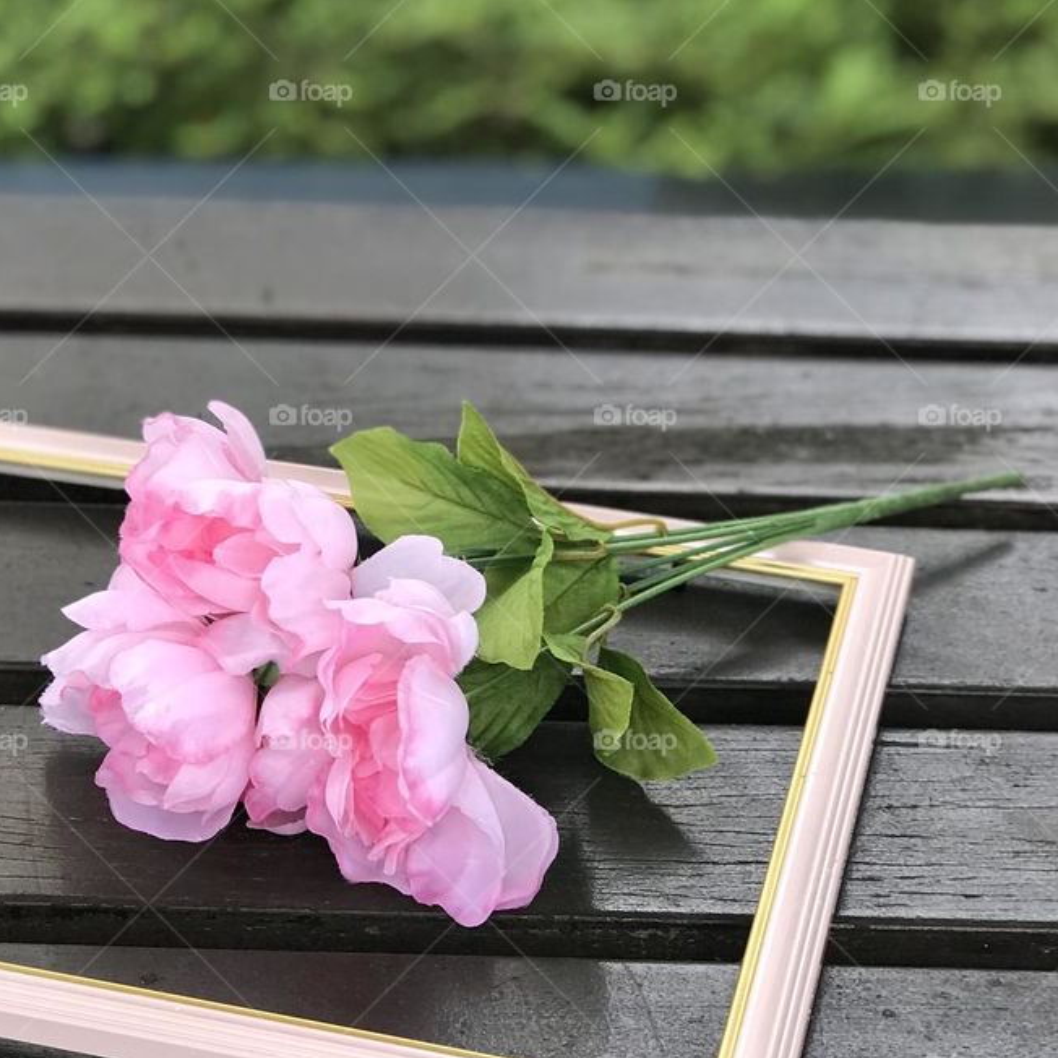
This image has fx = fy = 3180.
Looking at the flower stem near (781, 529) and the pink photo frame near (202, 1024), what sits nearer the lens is the pink photo frame.
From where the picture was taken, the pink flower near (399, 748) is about 0.843 m away.
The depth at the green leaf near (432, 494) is 0.928 m.
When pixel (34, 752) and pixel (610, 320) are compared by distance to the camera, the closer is pixel (34, 752).
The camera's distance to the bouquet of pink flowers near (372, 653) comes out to 0.860 m.
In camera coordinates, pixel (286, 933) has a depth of 0.889 m.
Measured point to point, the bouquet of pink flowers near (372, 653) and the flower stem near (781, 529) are 0.205 m apart.
